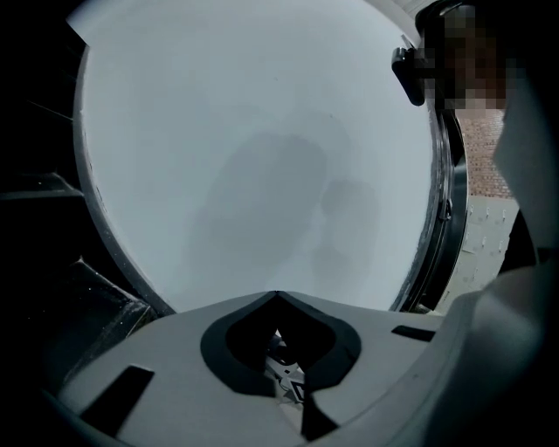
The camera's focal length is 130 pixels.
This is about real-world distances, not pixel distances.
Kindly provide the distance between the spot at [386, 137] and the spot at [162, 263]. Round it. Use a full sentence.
A string stretched from the spot at [386, 137] to the spot at [162, 263] would measure 0.67m.
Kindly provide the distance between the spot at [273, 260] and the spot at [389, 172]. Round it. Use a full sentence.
A string stretched from the spot at [273, 260] to the spot at [389, 172] would measure 0.42m.
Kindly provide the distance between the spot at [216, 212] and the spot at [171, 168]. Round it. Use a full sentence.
A string stretched from the spot at [216, 212] to the spot at [171, 168] would measure 0.12m.
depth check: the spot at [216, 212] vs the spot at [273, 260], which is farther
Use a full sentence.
Out of the spot at [216, 212] and the spot at [273, 260], the one further from the camera is the spot at [273, 260].
